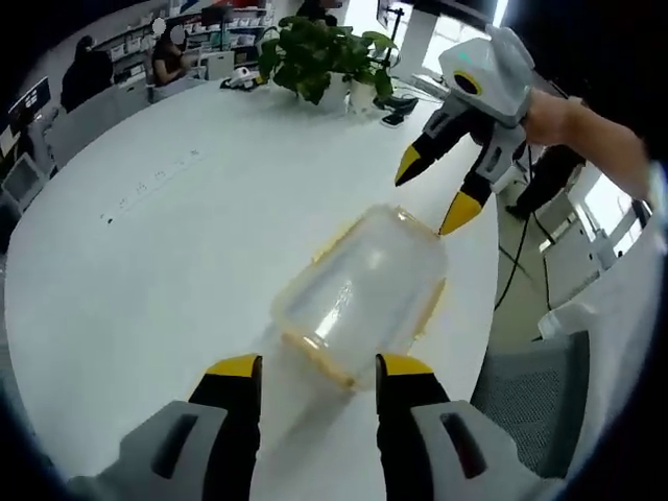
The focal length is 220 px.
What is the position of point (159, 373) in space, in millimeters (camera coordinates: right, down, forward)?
(-182, 128, 156)

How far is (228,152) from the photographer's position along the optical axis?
1.166 feet

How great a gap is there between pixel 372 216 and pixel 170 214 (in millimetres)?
303

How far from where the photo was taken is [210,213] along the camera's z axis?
27.5 centimetres

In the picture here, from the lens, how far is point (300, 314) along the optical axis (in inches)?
8.87

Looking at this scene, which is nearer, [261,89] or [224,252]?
[224,252]

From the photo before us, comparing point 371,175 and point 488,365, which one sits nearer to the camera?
point 488,365

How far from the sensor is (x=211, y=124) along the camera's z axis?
415mm

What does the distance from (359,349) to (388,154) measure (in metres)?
0.39

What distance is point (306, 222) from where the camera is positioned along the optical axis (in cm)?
29.2

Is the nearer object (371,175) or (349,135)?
(371,175)

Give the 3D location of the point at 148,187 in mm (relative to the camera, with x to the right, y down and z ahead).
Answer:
(-326, -119, 285)

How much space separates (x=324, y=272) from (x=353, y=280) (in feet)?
0.12

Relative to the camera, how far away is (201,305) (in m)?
0.21

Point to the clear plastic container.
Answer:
[360,294]

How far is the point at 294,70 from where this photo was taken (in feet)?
1.37

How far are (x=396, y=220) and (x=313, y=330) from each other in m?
0.20

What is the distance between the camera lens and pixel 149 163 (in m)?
0.32
